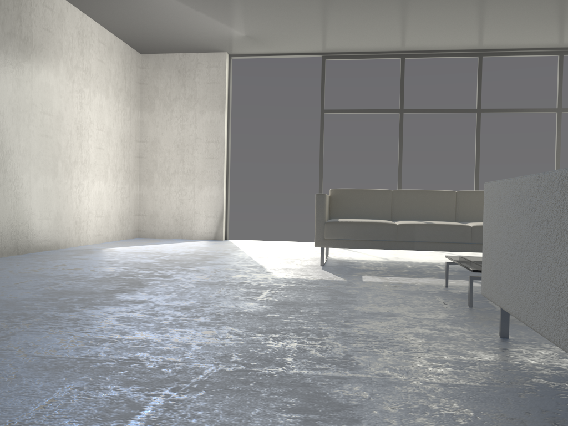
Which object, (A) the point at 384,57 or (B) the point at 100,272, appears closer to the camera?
(B) the point at 100,272

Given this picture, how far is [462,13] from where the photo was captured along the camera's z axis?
5.06 meters

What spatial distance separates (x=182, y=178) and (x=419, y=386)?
564 centimetres

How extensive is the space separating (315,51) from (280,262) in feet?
11.0

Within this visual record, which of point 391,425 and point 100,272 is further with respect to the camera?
point 100,272

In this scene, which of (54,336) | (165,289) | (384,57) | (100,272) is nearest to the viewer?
(54,336)

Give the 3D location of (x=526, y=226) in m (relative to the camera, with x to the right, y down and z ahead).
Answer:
(0.70, 0.04, 1.43)

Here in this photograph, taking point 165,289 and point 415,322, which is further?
point 165,289

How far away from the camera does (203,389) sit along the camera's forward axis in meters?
1.30

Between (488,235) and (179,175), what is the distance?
5.31 metres

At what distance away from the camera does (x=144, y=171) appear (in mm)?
6697

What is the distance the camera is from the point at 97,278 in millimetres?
3123

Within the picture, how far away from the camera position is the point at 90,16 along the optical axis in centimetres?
535

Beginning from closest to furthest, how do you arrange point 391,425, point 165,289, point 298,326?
point 391,425
point 298,326
point 165,289

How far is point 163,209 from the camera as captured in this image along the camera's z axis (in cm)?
667

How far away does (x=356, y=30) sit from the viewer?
5620mm

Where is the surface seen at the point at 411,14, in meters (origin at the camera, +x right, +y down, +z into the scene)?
(1.32, -2.06, 5.10)

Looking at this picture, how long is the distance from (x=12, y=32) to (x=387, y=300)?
12.6 feet

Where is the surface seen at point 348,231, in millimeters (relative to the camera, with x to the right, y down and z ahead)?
(515, 145, 3954)

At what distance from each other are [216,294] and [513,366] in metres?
1.54

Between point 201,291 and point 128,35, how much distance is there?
172 inches

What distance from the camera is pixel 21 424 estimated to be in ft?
3.51

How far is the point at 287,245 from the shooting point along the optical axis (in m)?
5.99
